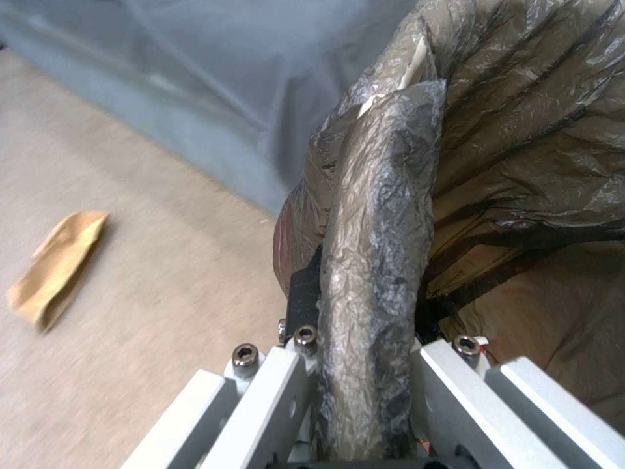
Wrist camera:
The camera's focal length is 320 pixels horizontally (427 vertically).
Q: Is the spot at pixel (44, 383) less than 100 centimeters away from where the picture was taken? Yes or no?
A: Yes.
